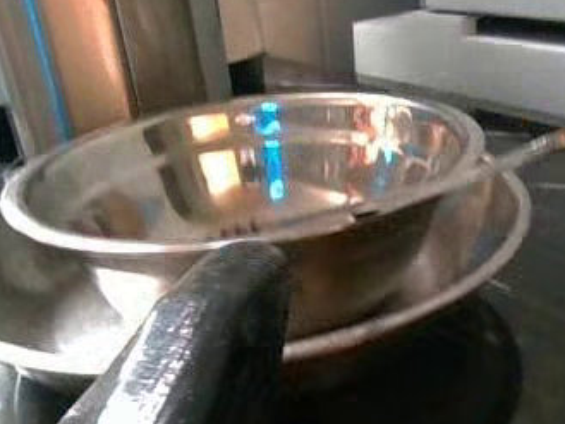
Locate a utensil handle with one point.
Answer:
[521, 155]

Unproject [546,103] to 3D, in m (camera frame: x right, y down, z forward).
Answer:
(0.165, -0.068, 0.413)

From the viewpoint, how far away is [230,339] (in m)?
0.069

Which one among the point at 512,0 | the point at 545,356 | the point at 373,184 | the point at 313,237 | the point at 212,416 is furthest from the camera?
the point at 512,0

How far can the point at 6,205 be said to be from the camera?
0.197 metres

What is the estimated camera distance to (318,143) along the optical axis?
250mm

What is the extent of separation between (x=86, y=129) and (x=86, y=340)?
14.9cm

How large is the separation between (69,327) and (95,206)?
4.4 cm

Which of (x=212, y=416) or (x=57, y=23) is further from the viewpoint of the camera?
(x=57, y=23)

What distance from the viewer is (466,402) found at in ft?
0.589

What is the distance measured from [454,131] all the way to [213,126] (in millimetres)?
95

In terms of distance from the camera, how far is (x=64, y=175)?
0.761 ft

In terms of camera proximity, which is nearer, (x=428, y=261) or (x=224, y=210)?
(x=428, y=261)

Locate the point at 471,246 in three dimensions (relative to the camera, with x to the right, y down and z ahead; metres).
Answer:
(0.056, 0.010, 0.197)

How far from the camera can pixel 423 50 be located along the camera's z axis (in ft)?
1.643

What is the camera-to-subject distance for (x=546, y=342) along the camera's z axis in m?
0.199

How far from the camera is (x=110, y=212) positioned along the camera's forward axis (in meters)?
0.237

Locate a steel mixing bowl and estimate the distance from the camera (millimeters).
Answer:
(246, 187), 250 millimeters
